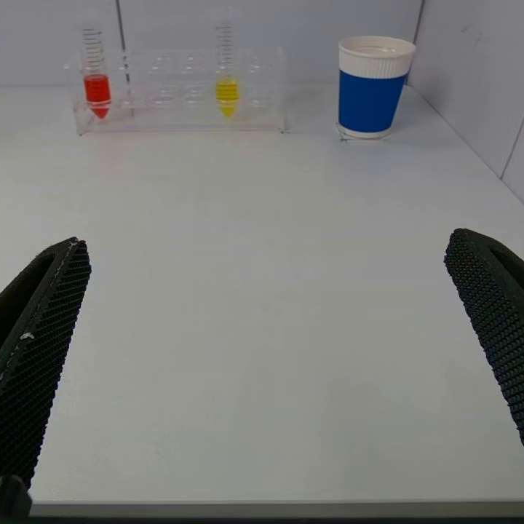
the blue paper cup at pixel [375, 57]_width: 2.5 in
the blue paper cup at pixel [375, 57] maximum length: 4.4 in
